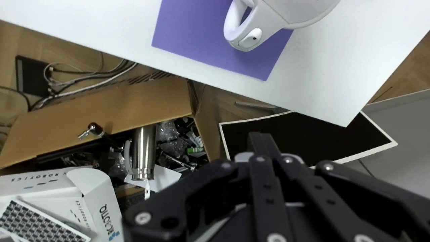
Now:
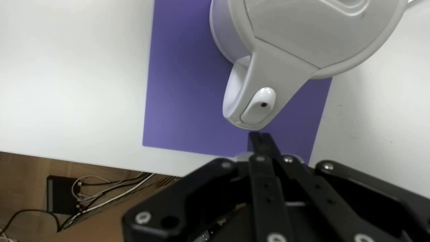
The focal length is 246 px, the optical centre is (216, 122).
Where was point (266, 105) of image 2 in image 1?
[255, 38]
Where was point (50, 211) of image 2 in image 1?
[20, 90]
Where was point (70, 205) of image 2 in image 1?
[41, 88]
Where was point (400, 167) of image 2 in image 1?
[323, 92]
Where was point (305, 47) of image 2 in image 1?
[285, 10]
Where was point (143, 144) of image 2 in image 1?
[153, 45]
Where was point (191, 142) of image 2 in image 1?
[188, 50]
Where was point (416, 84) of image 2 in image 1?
[351, 36]
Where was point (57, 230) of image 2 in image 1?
[28, 110]
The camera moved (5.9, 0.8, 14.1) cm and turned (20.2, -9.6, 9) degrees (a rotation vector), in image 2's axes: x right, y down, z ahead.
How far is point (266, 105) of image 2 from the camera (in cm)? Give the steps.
Same point in image 1: (255, 38)
Lens distortion: small
Without the rotation = (255, 38) rotated by (-20.2, 9.6, -9) degrees = (289, 118)
Parallax in x = 289 − 266 = 23 px
Pixels from centre = 289 − 216 = 73 px
Depth = (focal length × move right − pixels from centre × move ahead) ÷ parallax = (246 × 5.9 − 73 × 14.1) ÷ 23 = (1451.4 − 1029.3) ÷ 23 = 422.1 ÷ 23 = 18.4 cm
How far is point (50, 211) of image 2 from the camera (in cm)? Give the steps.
Same point in image 1: (20, 90)
Lens distortion: small
Without the rotation = (20, 90) rotated by (-20.2, 9.6, -9) degrees = (79, 203)
Parallax in x = 79 − 50 = 29 px
Pixels from centre = 79 − 216 = -137 px
Depth = (focal length × move right − pixels from centre × move ahead) ÷ parallax = (246 × 5.9 − (-137) × 14.1) ÷ 29 = (1451.4 − (-1931.7)) ÷ 29 = 3383.1 ÷ 29 = 116.7 cm
